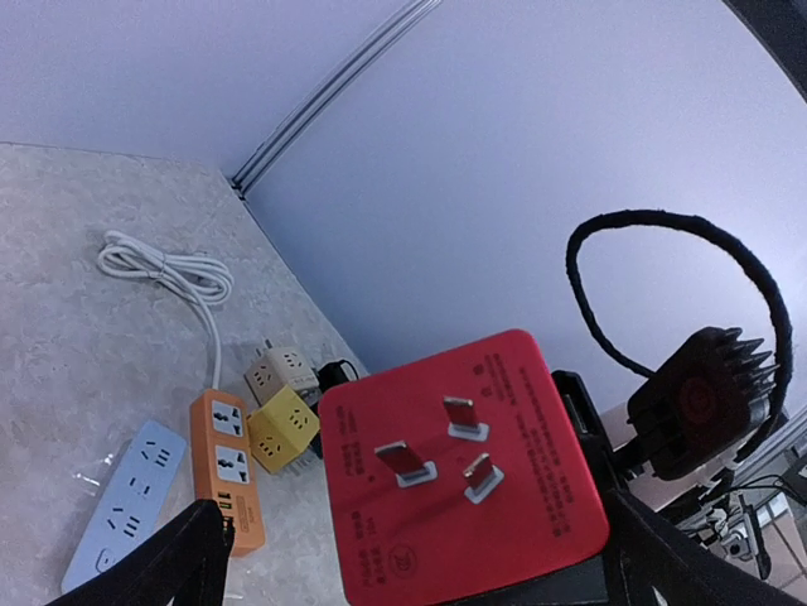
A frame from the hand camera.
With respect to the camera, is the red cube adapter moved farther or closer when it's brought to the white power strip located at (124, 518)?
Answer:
farther
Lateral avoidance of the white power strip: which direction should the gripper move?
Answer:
right
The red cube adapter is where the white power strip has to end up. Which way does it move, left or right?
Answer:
right
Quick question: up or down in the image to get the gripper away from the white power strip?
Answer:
up
